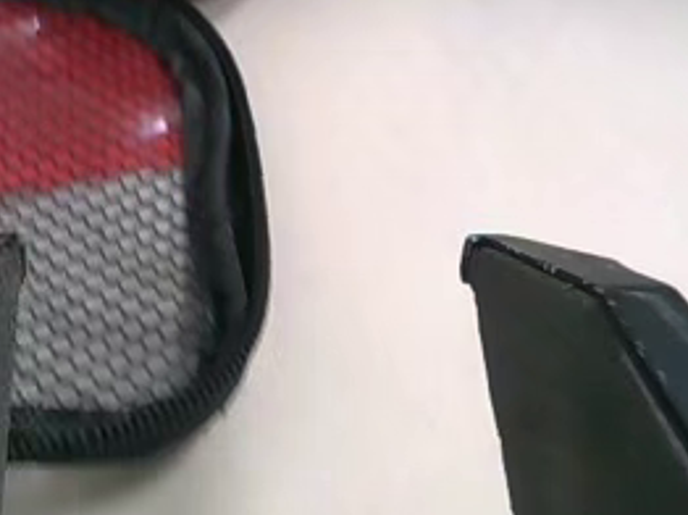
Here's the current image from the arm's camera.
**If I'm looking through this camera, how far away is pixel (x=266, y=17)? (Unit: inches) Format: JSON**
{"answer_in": 9.1}

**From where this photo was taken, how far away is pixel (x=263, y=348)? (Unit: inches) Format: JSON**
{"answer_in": 7.1}

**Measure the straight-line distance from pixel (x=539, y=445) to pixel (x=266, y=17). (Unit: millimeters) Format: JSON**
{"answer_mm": 157}

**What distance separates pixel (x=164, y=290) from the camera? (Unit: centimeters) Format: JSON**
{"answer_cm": 18.1}

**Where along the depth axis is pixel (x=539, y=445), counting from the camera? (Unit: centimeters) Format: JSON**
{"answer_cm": 9.4}

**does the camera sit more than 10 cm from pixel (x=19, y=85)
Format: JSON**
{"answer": true}

